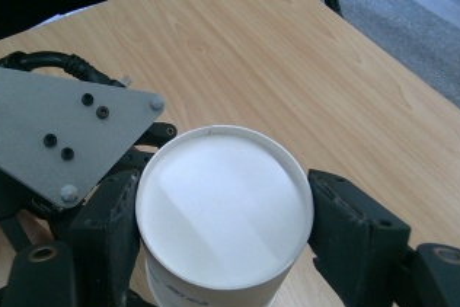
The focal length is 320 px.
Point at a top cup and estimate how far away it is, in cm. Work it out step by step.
Pixel: (224, 211)
Endpoints: (138, 183), (290, 269)
Span in pixels = √((290 − 138)² + (269 − 183)²) = 175 px
Actual span ≈ 4.7 cm
Depth = focal length × actual span / span in pixels = 320 × 4.7 / 175 = 8.6 cm
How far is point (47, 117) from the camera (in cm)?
10.8
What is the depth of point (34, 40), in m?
0.438
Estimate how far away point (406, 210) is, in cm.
30.2
